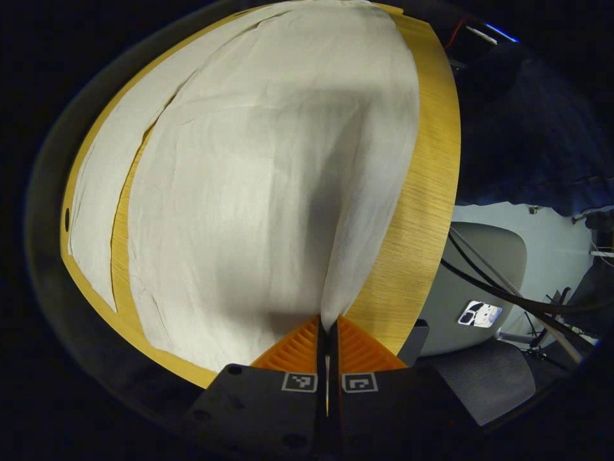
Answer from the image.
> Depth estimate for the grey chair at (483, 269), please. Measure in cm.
36.3 cm
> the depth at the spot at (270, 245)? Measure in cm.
13.5 cm
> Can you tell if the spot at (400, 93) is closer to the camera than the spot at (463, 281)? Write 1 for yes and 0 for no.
1
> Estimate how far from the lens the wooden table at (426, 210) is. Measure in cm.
12.4 cm
